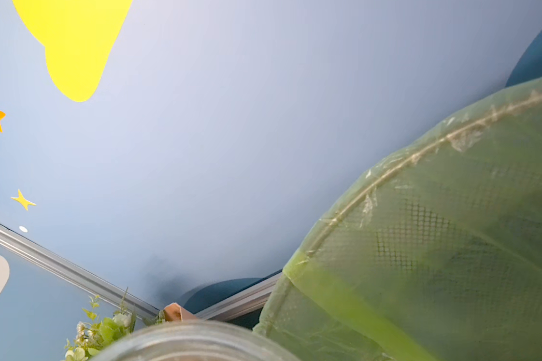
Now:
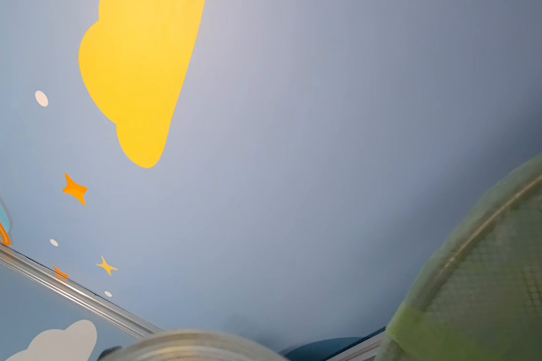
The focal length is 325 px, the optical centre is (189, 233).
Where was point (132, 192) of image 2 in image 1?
[59, 125]
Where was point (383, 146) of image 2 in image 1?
[299, 117]
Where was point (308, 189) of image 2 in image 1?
[233, 146]
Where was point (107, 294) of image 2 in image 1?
[23, 229]
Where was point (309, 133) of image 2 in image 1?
[240, 94]
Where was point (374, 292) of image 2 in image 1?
[275, 242]
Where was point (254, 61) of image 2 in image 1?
[198, 12]
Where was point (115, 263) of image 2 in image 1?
[34, 198]
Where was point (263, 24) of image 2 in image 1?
out of view
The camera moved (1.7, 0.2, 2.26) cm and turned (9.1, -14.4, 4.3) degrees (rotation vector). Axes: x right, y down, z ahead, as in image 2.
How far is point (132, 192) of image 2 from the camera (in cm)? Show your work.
Match in image 1: (59, 125)
Lens distortion: small, but non-square pixels can throw off triangulation
Estimated depth: about 51.5 cm
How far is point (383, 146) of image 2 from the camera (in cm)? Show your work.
Match in image 1: (299, 117)
Lens distortion: small, but non-square pixels can throw off triangulation
Estimated depth: about 33.7 cm
